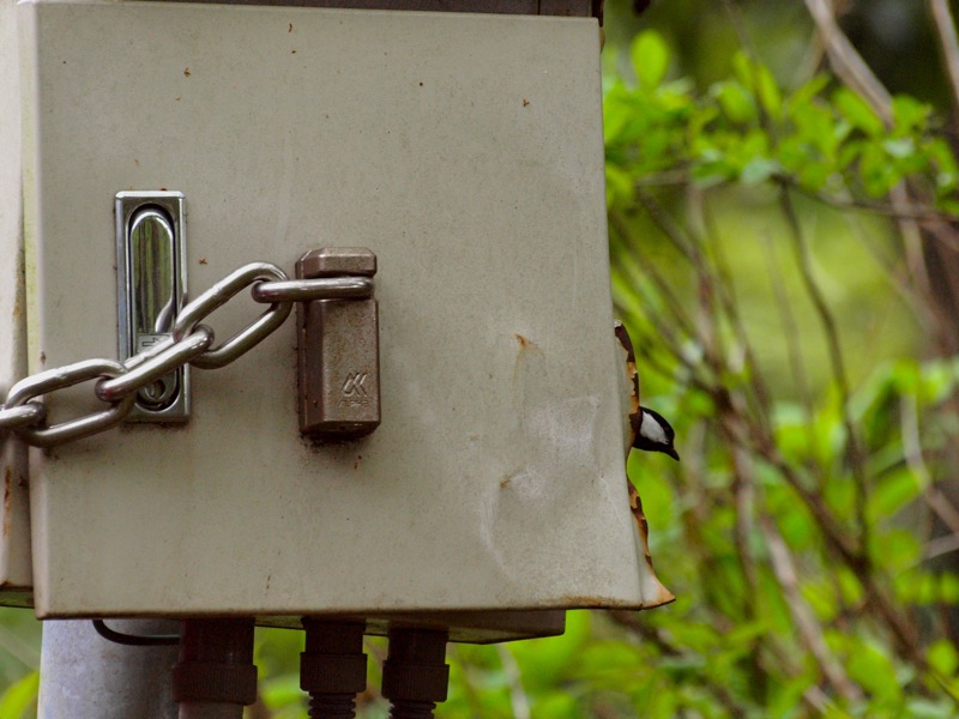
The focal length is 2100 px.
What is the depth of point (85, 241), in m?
1.133
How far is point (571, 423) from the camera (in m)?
1.198
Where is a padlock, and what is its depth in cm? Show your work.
Location: (337, 350)
Edges: (337, 247), (339, 439)
Size in pixels = √((339 - 337)² + (439 - 247)²) = 192 px
True size ≈ 10.3 cm
Distance = focal length · true size / size in pixels = 2100 · 10.3 / 192 = 112.7 cm
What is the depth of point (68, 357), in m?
1.123
